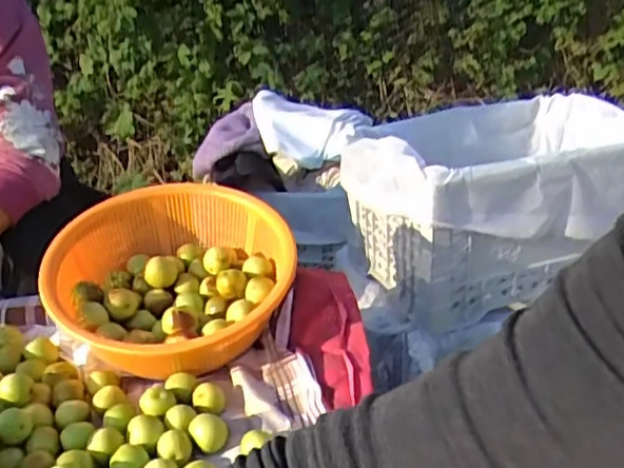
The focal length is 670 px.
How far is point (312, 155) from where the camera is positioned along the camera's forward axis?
1533 millimetres

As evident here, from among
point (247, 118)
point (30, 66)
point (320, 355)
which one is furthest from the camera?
point (247, 118)

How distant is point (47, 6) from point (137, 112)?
16.09 inches

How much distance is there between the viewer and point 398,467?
0.261m

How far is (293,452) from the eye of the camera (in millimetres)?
294

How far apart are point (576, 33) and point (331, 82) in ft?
2.684

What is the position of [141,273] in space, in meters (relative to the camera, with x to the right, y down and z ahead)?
(-0.195, 0.045, 0.760)

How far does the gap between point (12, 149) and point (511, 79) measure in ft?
5.763

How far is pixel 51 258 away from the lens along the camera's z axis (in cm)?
70.0

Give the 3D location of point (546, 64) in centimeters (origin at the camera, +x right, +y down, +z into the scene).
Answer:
(77.0, -55.7, 223.1)

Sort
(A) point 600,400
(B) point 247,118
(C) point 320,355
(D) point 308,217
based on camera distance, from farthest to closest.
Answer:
1. (B) point 247,118
2. (D) point 308,217
3. (C) point 320,355
4. (A) point 600,400

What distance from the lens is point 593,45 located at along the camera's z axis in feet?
7.332

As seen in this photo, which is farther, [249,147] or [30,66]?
[249,147]

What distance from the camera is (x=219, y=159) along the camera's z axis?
61.25 inches

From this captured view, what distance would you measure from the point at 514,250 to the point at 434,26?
1.421 meters

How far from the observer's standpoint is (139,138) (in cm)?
209.0

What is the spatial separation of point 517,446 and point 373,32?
2.021 meters

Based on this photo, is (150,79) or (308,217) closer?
(308,217)

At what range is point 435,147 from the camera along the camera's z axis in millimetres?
1142

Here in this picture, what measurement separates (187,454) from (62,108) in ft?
5.883

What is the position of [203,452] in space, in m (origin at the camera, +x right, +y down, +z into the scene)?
(-0.094, 0.191, 0.579)

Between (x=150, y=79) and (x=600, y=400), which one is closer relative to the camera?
(x=600, y=400)

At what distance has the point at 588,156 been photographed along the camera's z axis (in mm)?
945
